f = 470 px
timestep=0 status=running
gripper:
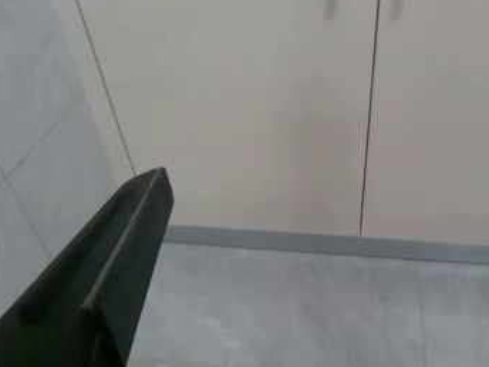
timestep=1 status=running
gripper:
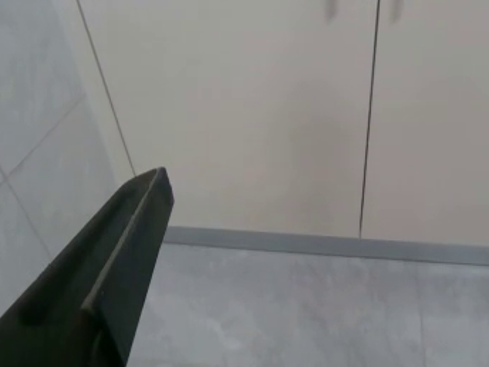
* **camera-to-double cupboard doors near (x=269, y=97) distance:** 70 centimeters.
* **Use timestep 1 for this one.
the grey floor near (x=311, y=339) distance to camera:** 85 centimeters.
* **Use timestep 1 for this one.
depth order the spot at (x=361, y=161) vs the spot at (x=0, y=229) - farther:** The spot at (x=361, y=161).
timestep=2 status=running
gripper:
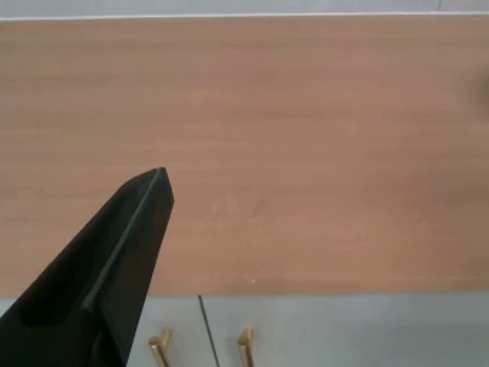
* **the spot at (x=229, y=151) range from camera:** 50 centimeters.
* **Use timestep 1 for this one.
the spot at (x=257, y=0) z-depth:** 61 centimeters.
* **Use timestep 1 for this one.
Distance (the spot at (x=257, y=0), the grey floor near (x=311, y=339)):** 58 centimeters.
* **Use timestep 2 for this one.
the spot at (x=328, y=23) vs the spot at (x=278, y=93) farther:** The spot at (x=328, y=23).
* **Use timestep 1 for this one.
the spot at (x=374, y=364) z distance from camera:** 79 centimeters.
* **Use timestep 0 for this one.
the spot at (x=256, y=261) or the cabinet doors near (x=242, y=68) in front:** The cabinet doors near (x=242, y=68).
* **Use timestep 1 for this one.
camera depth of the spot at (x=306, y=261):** 97 centimeters.
